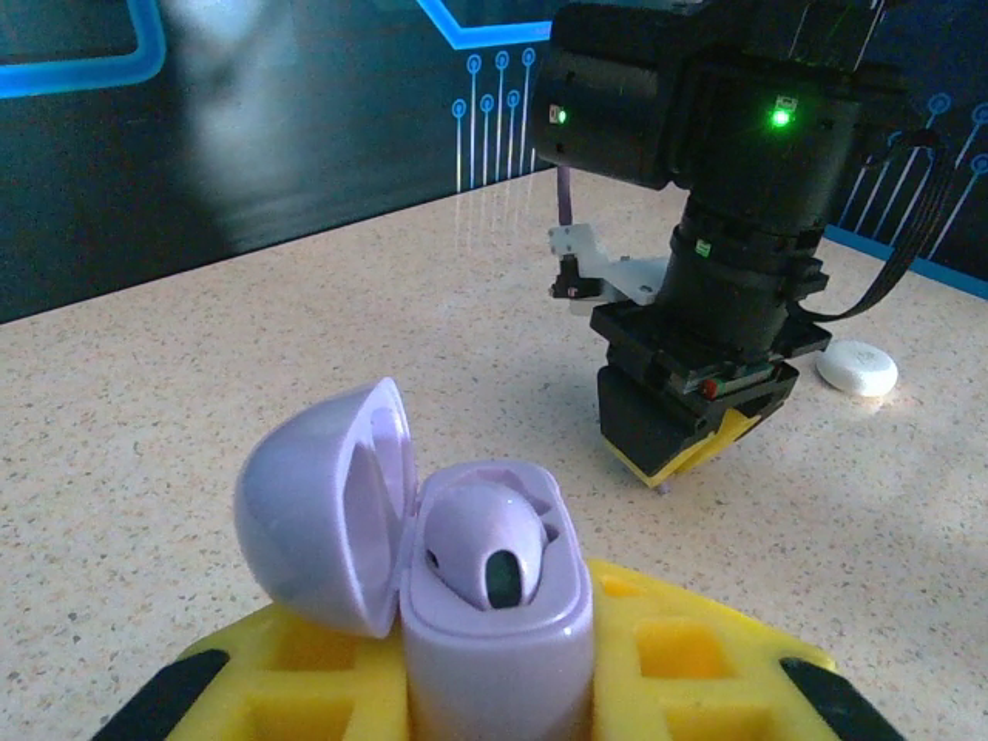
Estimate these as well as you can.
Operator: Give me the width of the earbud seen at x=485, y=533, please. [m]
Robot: Roughly 0.013 meters.
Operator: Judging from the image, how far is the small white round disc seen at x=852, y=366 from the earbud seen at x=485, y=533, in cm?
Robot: I get 41.9 centimeters.
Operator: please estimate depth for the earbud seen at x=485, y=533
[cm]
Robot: The earbud seen at x=485, y=533 sits about 5.9 centimeters away.
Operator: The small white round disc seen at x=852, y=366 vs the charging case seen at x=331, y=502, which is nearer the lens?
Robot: The charging case.
